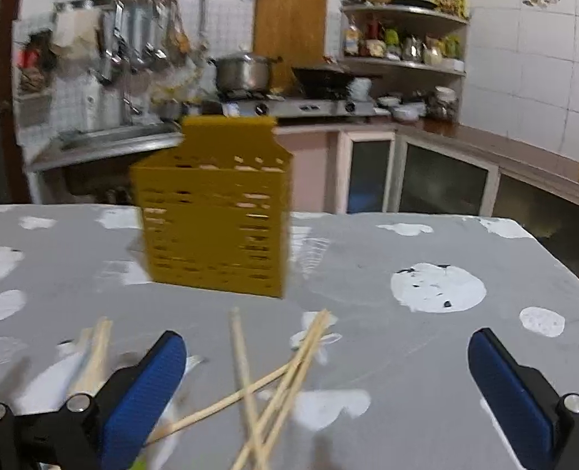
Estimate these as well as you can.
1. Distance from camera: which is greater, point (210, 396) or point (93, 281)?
Point (93, 281)
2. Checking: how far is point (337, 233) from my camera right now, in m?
Roughly 0.45 metres
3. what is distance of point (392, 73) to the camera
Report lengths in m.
Roughly 1.92 metres
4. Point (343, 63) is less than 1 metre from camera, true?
No
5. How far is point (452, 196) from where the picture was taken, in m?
Roughly 1.34 metres
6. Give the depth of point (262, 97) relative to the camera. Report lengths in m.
Roughly 1.33 metres
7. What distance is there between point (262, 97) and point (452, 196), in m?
Roughly 0.90 metres
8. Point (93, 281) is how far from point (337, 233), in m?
Roughly 0.31 metres
